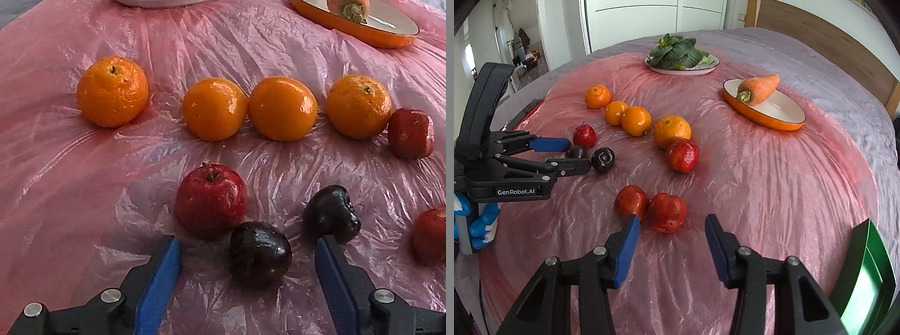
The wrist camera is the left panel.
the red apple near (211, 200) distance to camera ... 12 centimeters.
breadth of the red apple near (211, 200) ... 3 centimeters.
